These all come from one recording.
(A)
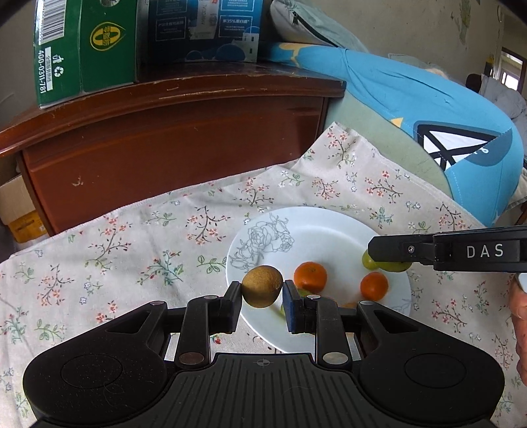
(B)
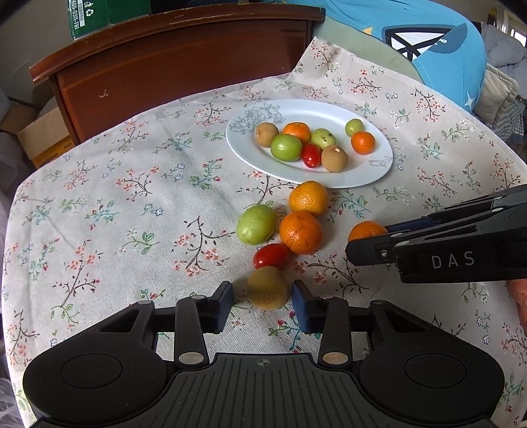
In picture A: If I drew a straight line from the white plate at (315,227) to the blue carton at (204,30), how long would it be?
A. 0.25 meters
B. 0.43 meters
B. 0.43 meters
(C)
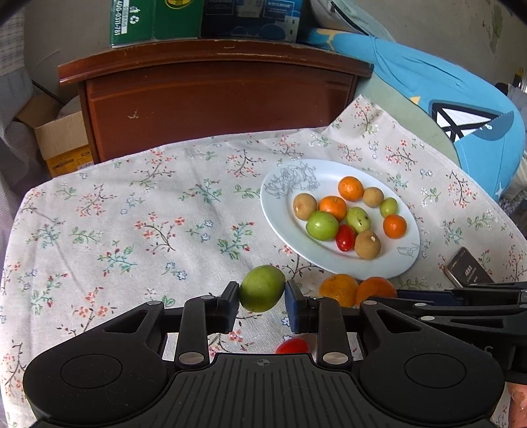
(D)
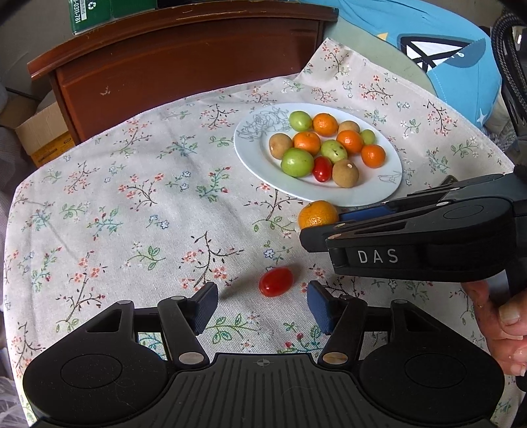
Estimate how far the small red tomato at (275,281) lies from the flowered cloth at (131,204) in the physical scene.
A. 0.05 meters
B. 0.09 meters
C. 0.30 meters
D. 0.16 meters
D. 0.16 meters
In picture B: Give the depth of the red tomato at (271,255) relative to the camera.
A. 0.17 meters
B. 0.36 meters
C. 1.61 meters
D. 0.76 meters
A. 0.17 meters
